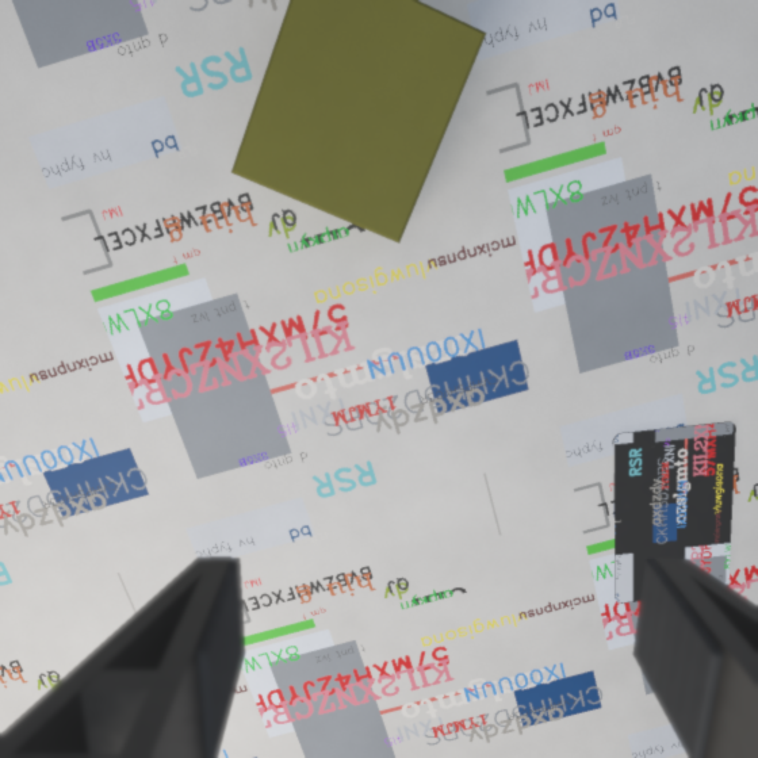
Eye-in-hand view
[request] What side-to-side motion aligns the claw with the block seen at x=358, y=107? Answer in centimetres.
[reply] Left: 1.4 centimetres.
[request] Is the card seen at x=673, y=501 less than 15 centimetres from the gripper's fingertips? Reply YES or NO.
[reply] NO.
[request] Please give the horizontal and the vertical move that line up the jaws with the spot at x=510, y=171. Answer in centimetres.
[reply] Right: 4.5 centimetres / up: 5.8 centimetres.
[request] Is moving up or moving down in the wrist cam view what aims the gripper at the block seen at x=358, y=107?
[reply] Up.
[request] what correction lines the end effector up with the spot at x=288, y=607? horizontal and vertical
Answer in centimetres.
[reply] Left: 4.9 centimetres / down: 13.7 centimetres.
